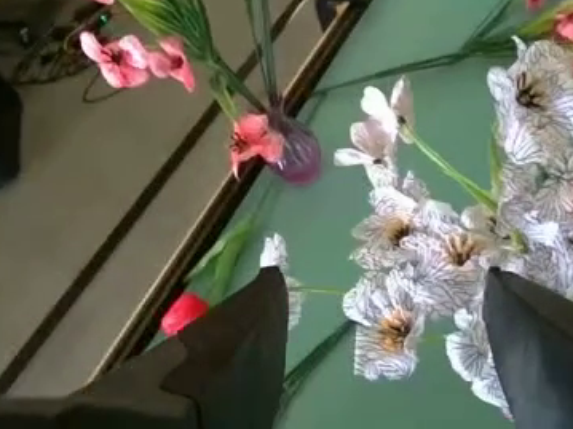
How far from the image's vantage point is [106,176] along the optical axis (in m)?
2.120

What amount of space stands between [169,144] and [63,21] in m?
1.422

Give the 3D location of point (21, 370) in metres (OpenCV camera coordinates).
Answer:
(-0.833, 0.496, 1.741)

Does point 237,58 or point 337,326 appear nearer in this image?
point 337,326

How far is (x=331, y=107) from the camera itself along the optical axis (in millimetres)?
620

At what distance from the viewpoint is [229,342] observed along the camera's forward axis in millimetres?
73

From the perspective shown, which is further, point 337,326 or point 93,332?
point 93,332

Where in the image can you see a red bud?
(184, 313)

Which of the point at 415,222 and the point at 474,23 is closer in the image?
the point at 415,222

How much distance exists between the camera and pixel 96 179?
2128mm

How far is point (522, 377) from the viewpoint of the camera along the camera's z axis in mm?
84

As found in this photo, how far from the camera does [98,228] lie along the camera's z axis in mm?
1965

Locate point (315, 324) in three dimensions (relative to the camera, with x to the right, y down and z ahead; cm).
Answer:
(2.7, 10.0, 47.3)

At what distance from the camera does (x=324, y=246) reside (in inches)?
20.29

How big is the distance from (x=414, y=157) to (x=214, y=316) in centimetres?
47.8

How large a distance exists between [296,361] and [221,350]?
40.5 cm

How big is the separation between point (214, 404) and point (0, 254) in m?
2.296

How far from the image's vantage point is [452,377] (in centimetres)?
40.1
